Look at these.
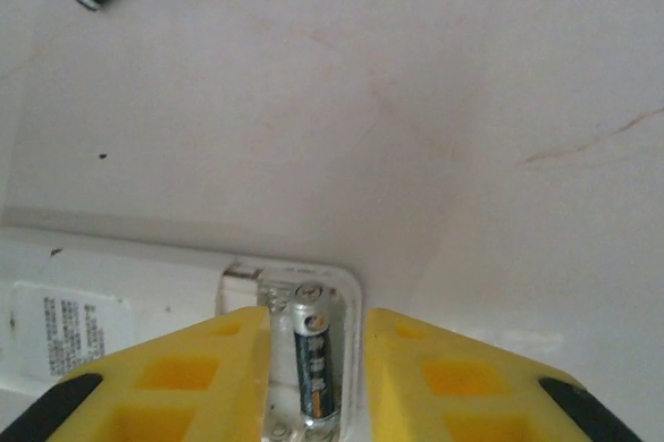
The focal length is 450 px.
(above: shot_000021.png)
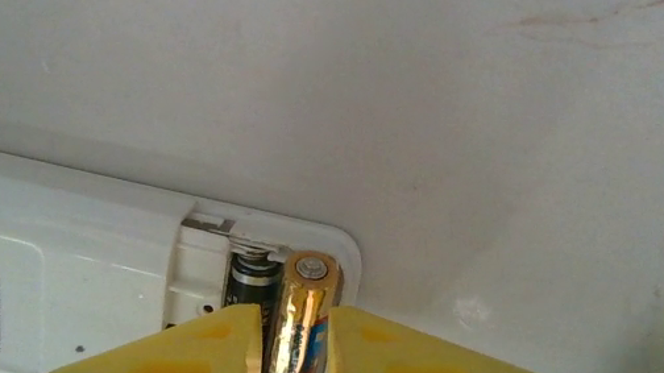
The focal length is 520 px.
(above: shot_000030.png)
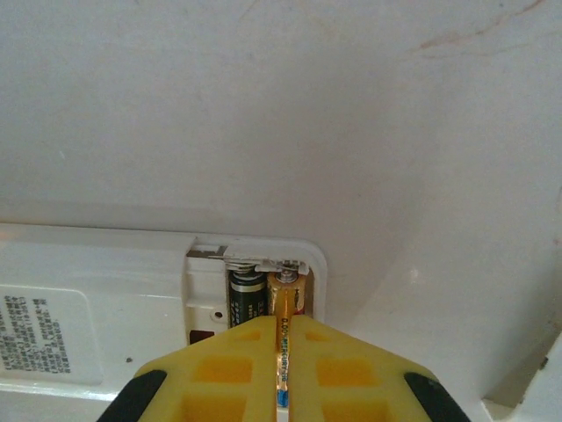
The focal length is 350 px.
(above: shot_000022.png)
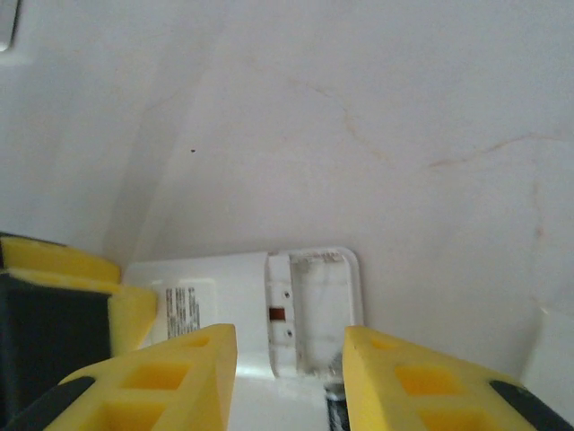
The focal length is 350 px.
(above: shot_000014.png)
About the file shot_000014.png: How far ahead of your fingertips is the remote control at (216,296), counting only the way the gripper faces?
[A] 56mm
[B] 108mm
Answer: A
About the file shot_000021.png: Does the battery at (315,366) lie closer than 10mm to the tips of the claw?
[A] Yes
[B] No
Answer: B
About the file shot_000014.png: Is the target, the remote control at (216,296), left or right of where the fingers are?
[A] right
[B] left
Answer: B
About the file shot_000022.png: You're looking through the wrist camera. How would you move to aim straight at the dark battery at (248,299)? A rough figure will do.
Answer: 9mm to the left, 12mm up.
